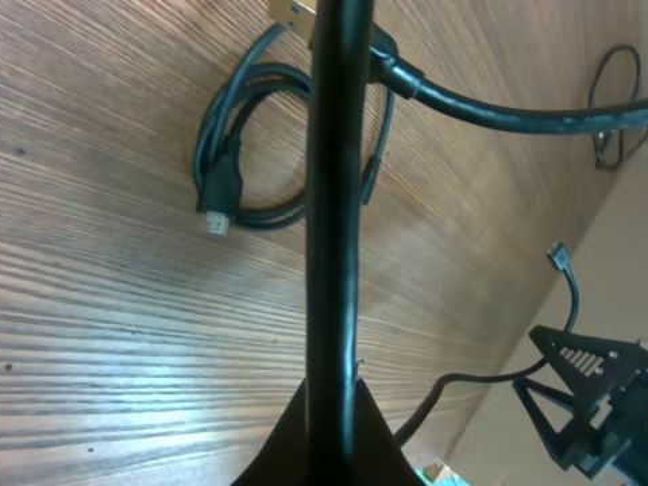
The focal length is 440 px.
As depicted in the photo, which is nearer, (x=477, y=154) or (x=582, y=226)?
(x=477, y=154)

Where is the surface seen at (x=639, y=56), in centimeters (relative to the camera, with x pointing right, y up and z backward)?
(46.7, 27.7, -62.9)

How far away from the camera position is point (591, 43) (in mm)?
507

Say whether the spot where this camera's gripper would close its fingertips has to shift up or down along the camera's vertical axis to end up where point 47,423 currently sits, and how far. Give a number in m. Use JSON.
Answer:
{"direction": "down", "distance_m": 0.069}

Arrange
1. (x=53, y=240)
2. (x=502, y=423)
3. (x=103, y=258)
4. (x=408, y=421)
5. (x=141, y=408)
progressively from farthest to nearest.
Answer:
(x=502, y=423) → (x=408, y=421) → (x=141, y=408) → (x=103, y=258) → (x=53, y=240)

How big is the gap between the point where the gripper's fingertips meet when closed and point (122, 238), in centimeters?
18.0

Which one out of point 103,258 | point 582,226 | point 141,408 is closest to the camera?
point 103,258

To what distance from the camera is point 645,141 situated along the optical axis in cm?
81.8

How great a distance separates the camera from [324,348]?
62 millimetres

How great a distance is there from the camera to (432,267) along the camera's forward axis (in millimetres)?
491

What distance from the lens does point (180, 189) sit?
0.244 meters

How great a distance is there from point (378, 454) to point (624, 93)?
792 mm

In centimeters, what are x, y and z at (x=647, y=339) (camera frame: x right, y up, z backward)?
(59.4, -17.7, -77.8)

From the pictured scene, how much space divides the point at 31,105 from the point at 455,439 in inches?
37.86

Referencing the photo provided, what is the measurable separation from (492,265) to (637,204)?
454 millimetres

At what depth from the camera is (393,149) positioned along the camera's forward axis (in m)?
0.352

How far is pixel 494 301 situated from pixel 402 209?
36.8cm

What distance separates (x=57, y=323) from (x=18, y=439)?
0.075 meters

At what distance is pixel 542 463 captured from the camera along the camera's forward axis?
33.02 inches

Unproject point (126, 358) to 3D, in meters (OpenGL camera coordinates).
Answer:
(-0.121, -0.071, -0.270)

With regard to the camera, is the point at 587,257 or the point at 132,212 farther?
the point at 587,257

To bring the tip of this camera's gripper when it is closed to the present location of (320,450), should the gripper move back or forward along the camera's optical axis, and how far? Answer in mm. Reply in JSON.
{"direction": "back", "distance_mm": 32}

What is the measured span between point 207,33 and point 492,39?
10.53 inches

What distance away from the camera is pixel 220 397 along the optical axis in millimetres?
345

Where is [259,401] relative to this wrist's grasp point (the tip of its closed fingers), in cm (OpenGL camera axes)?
(-5.8, -10.4, -28.7)

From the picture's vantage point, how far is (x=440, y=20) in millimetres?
322

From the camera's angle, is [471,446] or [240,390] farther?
[471,446]
